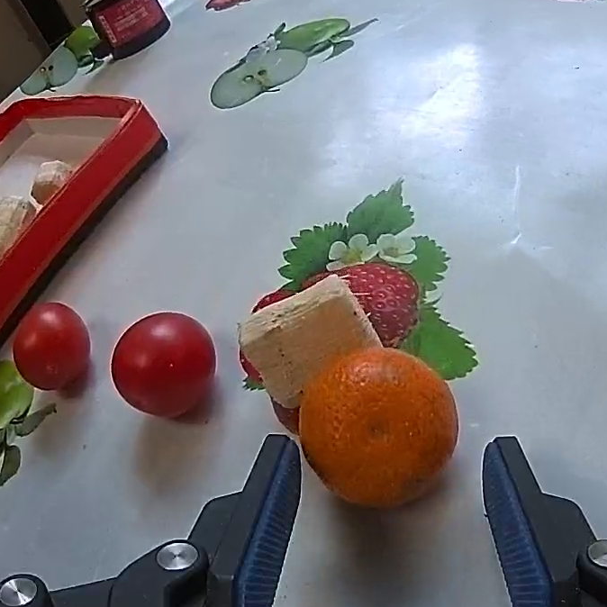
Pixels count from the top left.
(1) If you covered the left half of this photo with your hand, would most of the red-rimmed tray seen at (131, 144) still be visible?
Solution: no
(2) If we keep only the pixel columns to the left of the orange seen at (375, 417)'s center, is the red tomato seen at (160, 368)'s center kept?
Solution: yes
